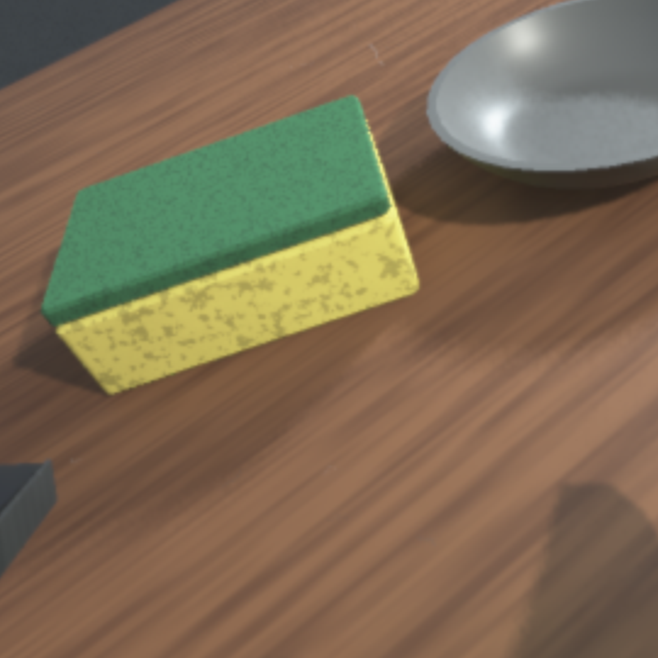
**Question:** Along the viewing direction, how far away is the bowl at column 610, row 86, in inches? Roughly is fine. Tell me briefly.
**Answer:** The distance between the lens and the bowl at column 610, row 86 is 9 inches.

**Question:** Along the viewing direction, how far away is the sponge at column 227, row 247, in inches? Roughly is fine. Tell me briefly.
**Answer:** The distance between the lens and the sponge at column 227, row 247 is 7 inches.

**Question:** Along the viewing direction, how far away is the point at column 649, row 32, in inches? Roughly is fine. Tell me briefly.
**Answer:** The distance between the lens and the point at column 649, row 32 is 9 inches.

**Question:** Along the viewing direction, how far away is the point at column 259, row 386, in inches? Roughly is fine. Tell me briefly.
**Answer:** The distance between the lens and the point at column 259, row 386 is 8 inches.

**Question:** Along the viewing direction, how far away is the point at column 354, row 512, in inches? Roughly is fine. Tell me briefly.
**Answer:** The distance between the lens and the point at column 354, row 512 is 6 inches.

**Question:** Along the viewing direction, how far away is the point at column 376, row 42, in inches? Roughly is fine. Tell me briefly.
**Answer:** The distance between the lens and the point at column 376, row 42 is 13 inches.

